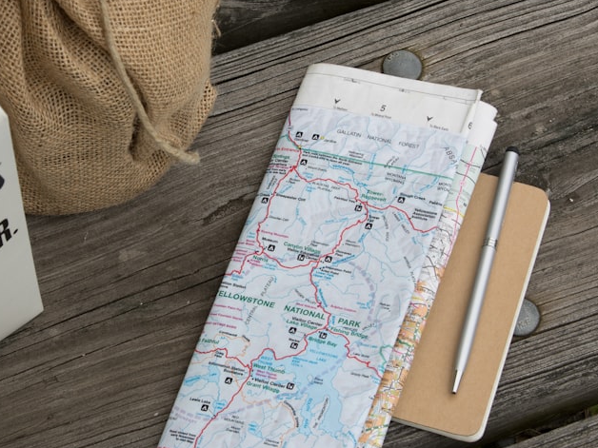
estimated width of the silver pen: 0.7 cm
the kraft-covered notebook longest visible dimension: 13.9 cm
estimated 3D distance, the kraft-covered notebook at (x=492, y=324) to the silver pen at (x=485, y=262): 3.3 cm
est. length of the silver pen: 13.5 cm
